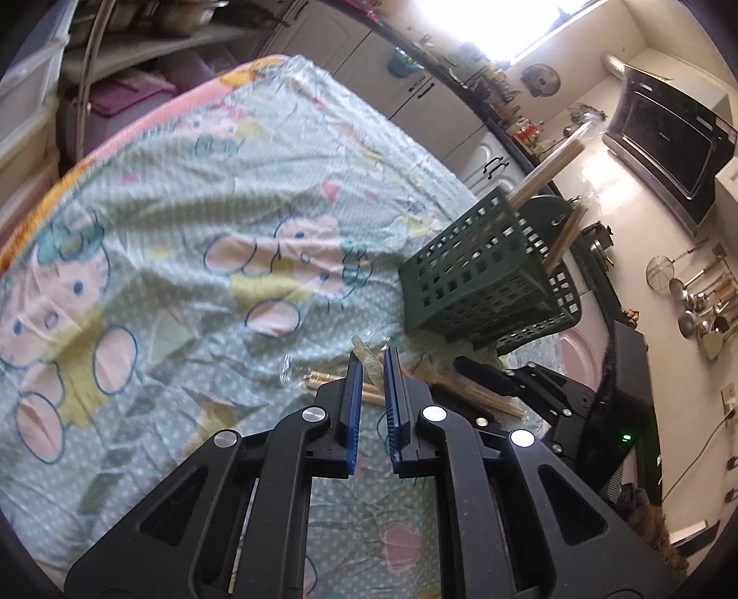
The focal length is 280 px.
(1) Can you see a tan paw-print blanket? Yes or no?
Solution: no
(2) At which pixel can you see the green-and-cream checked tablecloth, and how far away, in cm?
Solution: not in view
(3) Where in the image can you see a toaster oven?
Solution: not in view
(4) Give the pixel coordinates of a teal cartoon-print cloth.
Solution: 185,221
